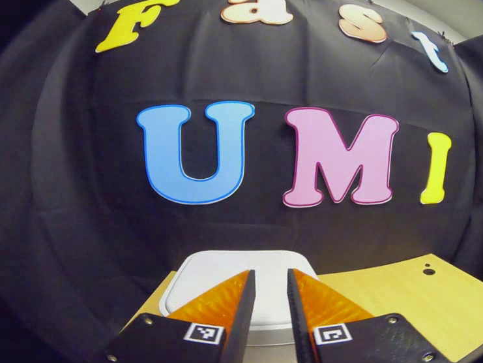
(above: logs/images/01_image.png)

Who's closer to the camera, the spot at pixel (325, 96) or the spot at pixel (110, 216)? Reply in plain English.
The spot at pixel (325, 96) is closest.
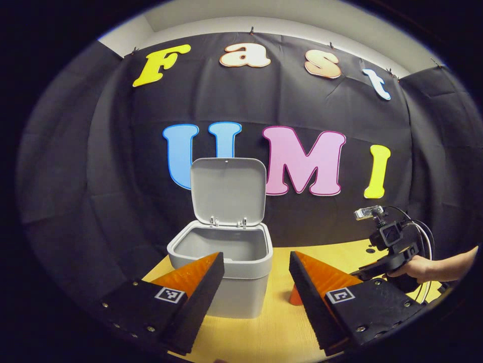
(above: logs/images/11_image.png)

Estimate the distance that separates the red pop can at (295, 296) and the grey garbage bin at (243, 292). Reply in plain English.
About 23.0 cm apart.
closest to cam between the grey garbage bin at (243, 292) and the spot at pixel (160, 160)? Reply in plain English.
The grey garbage bin at (243, 292) is nearer.
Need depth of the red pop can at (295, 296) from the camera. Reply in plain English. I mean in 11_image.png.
The depth is 33.9 cm.
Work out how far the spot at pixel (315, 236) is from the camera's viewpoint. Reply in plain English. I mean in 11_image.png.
The camera is 69.1 cm from the spot at pixel (315, 236).
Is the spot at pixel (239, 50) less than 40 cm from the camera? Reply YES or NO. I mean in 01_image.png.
NO
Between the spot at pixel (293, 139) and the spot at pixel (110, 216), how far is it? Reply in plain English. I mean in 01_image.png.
The distance is about 66.8 cm.
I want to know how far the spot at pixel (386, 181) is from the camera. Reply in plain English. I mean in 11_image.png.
Close to 57.5 cm.
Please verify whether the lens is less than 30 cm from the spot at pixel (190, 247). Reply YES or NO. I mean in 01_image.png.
NO
